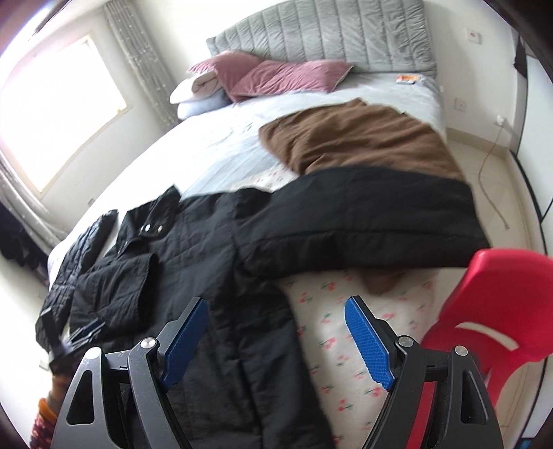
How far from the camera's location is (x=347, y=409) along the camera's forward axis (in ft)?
0.551

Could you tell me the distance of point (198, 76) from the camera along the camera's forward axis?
97.0 centimetres

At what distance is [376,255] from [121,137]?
237.3 centimetres

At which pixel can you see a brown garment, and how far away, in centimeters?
(356, 138), 40.4 centimeters

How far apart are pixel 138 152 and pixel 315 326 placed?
234.7 cm

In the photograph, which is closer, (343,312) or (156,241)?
(343,312)

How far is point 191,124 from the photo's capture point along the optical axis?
1.142 metres

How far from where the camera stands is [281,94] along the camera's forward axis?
37.50 inches

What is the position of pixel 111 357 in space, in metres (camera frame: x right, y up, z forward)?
(-0.069, -0.048, 0.061)

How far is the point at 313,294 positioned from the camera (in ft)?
0.890

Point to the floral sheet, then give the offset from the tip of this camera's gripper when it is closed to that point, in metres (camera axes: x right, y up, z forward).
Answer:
[332, 311], offset (0.070, -0.047, 0.121)

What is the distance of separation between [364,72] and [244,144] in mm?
893

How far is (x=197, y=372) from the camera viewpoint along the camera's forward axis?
227 millimetres

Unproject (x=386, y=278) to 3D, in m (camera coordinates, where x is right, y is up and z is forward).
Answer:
(0.138, -0.044, 0.239)

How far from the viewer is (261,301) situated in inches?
10.40

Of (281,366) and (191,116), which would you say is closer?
(281,366)

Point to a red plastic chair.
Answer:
[494,304]

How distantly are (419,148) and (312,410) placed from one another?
47.3 cm

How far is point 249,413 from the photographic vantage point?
0.613ft

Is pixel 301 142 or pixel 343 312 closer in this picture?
pixel 343 312
